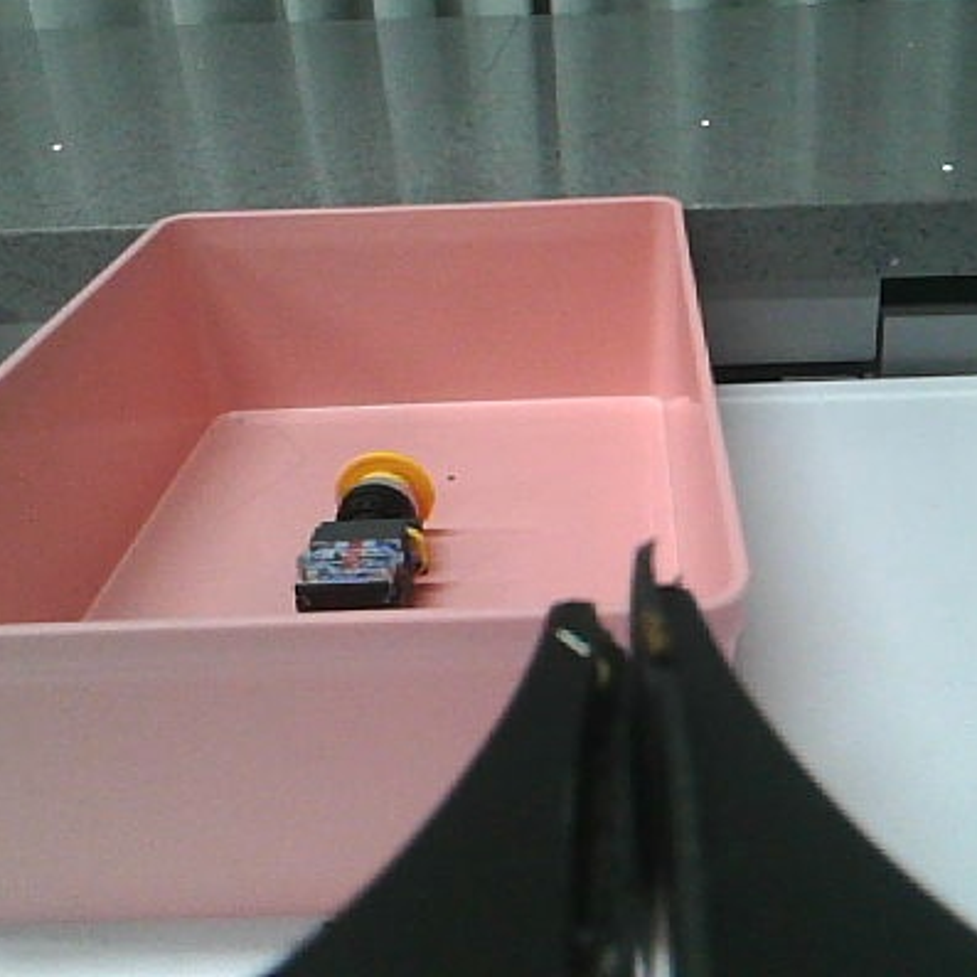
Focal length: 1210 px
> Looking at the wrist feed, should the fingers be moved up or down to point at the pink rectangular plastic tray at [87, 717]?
Down.
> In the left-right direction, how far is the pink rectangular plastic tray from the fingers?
Left by 12.5cm.
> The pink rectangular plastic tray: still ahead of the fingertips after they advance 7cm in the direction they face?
Yes.
